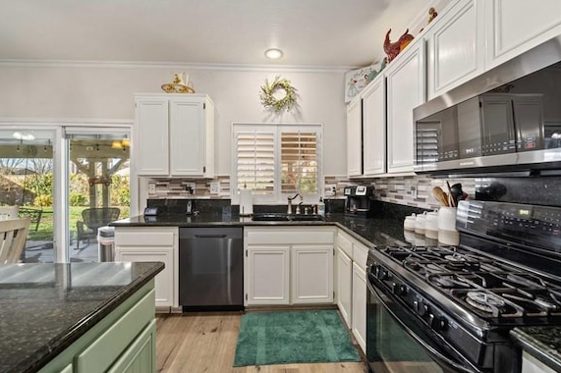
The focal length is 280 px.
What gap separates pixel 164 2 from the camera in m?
2.13

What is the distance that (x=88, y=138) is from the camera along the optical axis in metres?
3.23

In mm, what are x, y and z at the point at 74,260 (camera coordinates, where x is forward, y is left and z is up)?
(3216, 2394, -859)

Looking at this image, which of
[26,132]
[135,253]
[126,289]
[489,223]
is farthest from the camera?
[26,132]

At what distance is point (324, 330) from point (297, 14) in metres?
2.62

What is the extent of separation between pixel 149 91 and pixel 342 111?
7.45 feet

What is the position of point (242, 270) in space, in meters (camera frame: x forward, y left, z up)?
(2.65, 0.37, -0.80)

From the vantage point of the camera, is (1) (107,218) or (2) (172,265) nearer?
(2) (172,265)

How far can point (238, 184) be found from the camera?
129 inches

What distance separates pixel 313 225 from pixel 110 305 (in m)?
1.99

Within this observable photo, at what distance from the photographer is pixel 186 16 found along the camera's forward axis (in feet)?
7.54

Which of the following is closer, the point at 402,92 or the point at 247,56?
the point at 402,92

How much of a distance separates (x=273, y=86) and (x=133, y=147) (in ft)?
5.82

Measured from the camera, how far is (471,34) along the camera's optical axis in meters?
1.32

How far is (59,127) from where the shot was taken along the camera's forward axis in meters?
3.16

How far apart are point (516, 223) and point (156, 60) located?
3.47 m

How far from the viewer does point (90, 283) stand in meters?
0.97

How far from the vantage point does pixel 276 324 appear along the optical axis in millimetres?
2432

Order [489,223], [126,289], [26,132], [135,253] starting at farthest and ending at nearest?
[26,132], [135,253], [489,223], [126,289]

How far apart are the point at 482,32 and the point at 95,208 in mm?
3774

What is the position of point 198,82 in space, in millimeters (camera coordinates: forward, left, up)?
(3242, 955, 1212)

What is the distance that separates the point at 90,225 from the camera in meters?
3.25

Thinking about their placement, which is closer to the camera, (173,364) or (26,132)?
(173,364)
